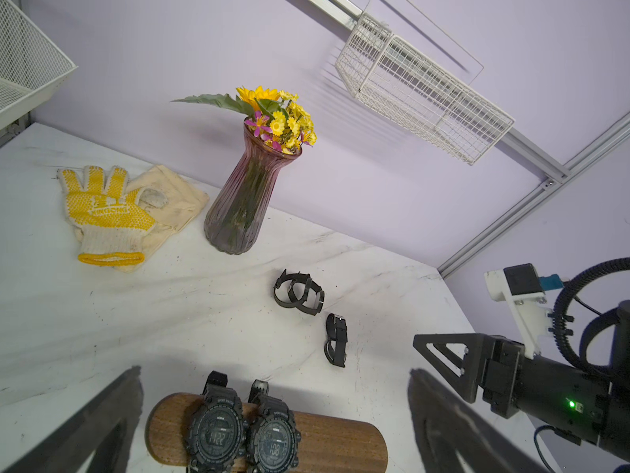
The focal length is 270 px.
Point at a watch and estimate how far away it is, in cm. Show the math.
Pixel: (214, 440)
Endpoints: (191, 421), (247, 428)
Apparent size = √((247 - 191)² + (428 - 421)²) = 56 px
Actual size ≈ 4.9 cm
Distance from the camera = focal length × actual size / apparent size = 270 × 4.9 / 56 = 23.6 cm
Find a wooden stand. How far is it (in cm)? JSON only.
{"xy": [341, 445], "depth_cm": 28.1}
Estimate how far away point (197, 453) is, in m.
0.212
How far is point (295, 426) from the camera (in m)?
0.270
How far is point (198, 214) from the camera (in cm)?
52.5
